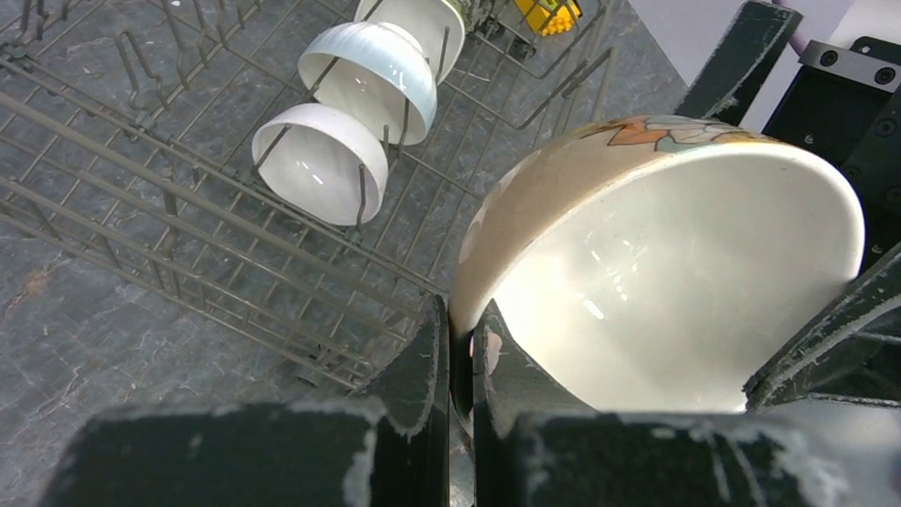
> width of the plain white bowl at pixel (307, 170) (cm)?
About 10.2 cm.
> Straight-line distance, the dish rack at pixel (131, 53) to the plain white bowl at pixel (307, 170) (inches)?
About 7.8 in.
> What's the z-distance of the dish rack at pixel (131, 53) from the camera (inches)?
About 17.9 in.
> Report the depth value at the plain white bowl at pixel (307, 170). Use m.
About 0.443 m.
